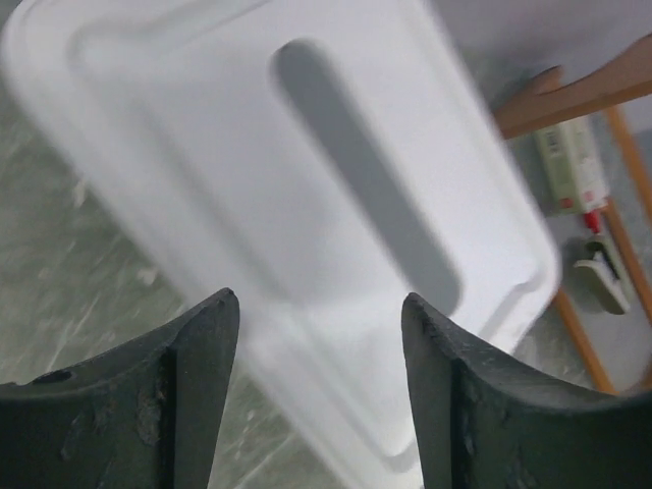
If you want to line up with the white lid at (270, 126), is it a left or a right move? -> Left
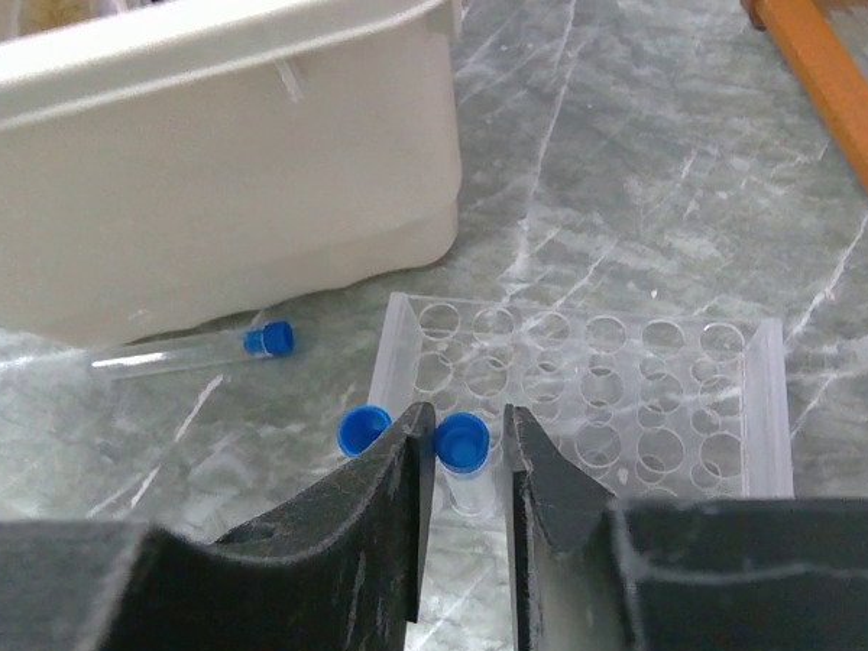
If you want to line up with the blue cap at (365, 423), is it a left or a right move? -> Left
